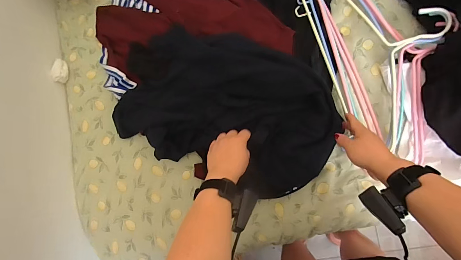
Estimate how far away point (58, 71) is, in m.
0.63
